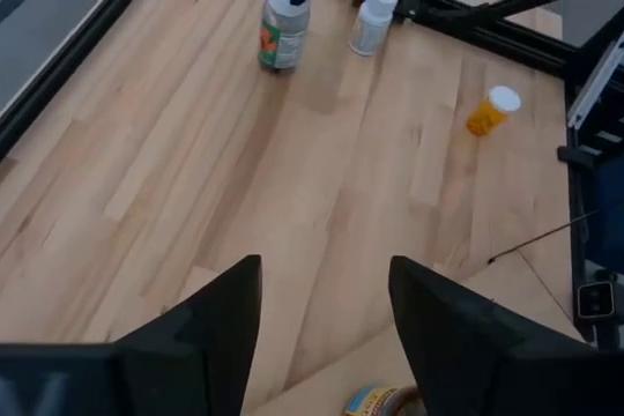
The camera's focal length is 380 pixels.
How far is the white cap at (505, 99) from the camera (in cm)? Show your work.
Actual span ≈ 4.5 cm
Edges: (490, 92), (519, 106)
Apparent span = √((519 − 490)² + (106 − 92)²) = 32 px
Distance = focal length × actual span ÷ apparent span = 380 × 4.5 ÷ 32 = 53.4 cm
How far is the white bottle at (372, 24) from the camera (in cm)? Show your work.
Actual span ≈ 4.9 cm
Edges: (357, 19), (387, 30)
Apparent span = √((387 − 357)² + (30 − 19)²) = 32 px
Distance = focal length × actual span ÷ apparent span = 380 × 4.9 ÷ 32 = 58.2 cm
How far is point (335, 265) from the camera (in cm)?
44.6
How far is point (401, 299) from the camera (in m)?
0.098
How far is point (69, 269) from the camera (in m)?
0.392
